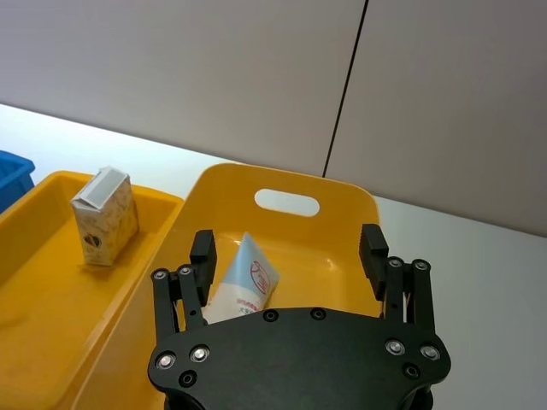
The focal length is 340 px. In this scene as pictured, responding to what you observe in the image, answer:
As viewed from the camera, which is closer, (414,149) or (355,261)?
(355,261)

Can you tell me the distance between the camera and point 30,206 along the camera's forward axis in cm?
38.9

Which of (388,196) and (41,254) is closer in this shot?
(41,254)

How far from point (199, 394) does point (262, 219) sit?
0.348m

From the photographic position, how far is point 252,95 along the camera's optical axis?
1.743 feet

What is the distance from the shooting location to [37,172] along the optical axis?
52.8 centimetres

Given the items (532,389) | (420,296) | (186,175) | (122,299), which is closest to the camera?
(420,296)

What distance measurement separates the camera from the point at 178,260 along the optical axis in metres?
0.332

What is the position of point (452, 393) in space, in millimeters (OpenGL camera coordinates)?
(184, -195, -343)

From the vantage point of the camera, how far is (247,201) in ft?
1.403

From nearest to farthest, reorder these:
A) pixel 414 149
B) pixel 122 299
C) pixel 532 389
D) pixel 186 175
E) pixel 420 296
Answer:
1. pixel 420 296
2. pixel 122 299
3. pixel 532 389
4. pixel 414 149
5. pixel 186 175

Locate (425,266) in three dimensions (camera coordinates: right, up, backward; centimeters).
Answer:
(6.9, -2.8, -15.3)

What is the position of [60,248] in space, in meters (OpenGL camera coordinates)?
(-0.268, -0.054, -0.418)

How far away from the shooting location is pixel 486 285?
1.510 ft

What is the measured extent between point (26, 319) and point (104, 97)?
407 mm

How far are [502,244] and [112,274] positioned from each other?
1.875 ft

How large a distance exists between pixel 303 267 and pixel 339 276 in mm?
47

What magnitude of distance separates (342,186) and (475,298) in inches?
9.46

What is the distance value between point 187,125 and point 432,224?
45.1 centimetres

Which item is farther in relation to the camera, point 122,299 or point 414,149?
point 414,149

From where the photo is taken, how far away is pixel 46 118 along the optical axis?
2.120ft

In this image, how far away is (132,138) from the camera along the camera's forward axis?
0.628 m

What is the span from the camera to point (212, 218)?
42.4 cm
